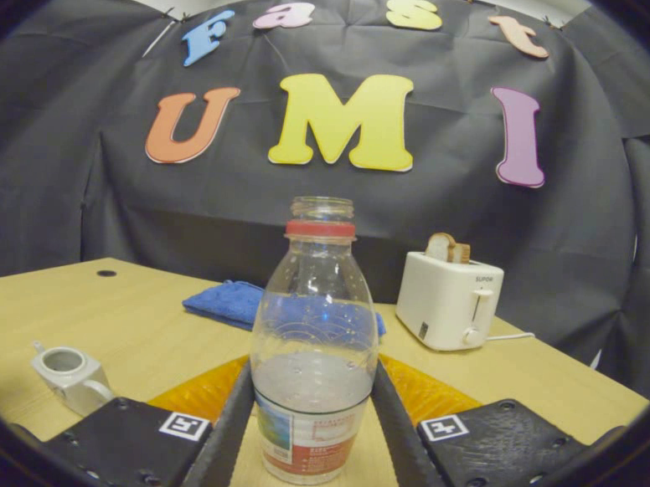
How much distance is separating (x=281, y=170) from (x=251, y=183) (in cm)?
8.6

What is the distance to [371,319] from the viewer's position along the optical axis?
11.7 centimetres

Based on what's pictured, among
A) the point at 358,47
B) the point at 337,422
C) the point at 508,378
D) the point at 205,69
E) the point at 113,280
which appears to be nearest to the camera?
the point at 337,422

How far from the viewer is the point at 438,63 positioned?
531 millimetres

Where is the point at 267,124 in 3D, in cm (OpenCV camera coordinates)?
(-15.2, -36.2, 64.6)

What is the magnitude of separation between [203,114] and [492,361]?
3.277 feet

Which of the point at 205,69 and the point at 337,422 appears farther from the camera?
the point at 205,69

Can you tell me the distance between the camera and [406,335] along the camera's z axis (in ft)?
1.489

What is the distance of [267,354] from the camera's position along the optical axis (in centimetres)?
10.7

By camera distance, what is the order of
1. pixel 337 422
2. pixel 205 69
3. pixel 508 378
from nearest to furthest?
pixel 337 422
pixel 508 378
pixel 205 69

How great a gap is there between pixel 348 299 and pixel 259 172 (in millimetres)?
613

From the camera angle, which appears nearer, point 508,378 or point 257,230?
point 508,378

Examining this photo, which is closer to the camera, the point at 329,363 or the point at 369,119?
the point at 329,363

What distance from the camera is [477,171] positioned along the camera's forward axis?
1.723 ft

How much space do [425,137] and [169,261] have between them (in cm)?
80.2

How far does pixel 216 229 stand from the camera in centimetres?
67.6

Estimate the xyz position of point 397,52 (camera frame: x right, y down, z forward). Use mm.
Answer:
(212, -614, 558)

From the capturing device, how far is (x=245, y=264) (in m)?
0.677

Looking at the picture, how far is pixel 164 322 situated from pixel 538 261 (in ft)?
2.642

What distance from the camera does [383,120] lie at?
576 mm

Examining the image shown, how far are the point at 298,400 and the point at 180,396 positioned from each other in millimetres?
51

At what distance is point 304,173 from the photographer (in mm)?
629

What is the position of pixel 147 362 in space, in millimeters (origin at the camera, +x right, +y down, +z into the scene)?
(-211, 165, 241)
